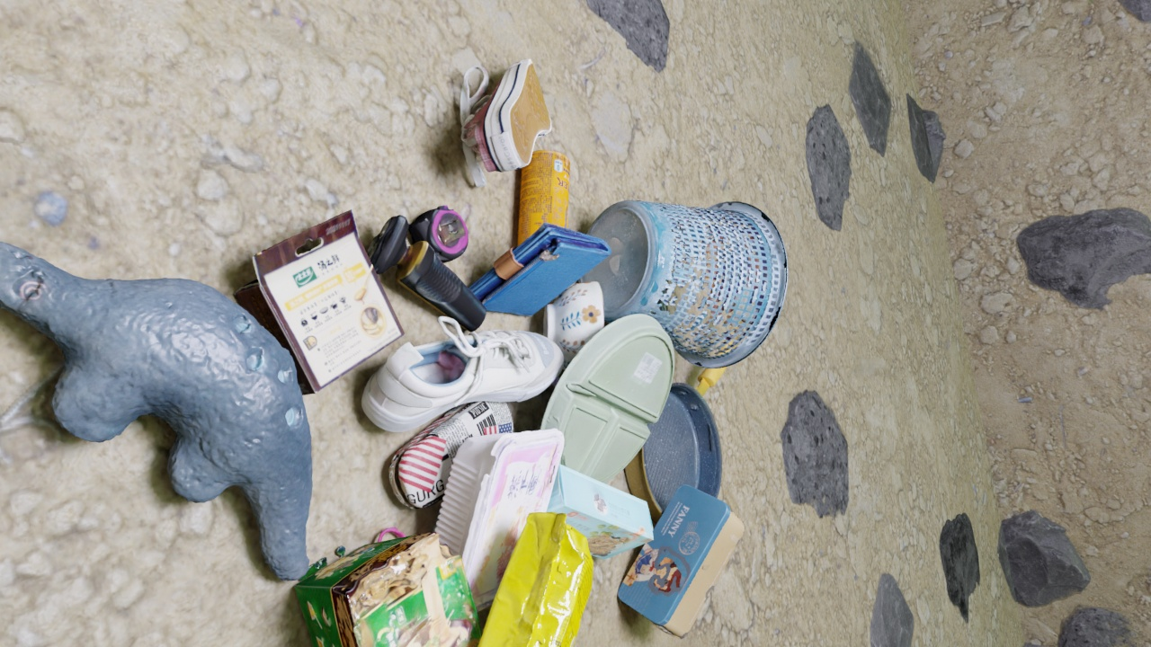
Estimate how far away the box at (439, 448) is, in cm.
82.4
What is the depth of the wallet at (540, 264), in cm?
89.3
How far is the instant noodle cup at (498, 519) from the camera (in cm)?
79.8
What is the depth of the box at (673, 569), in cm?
102.8
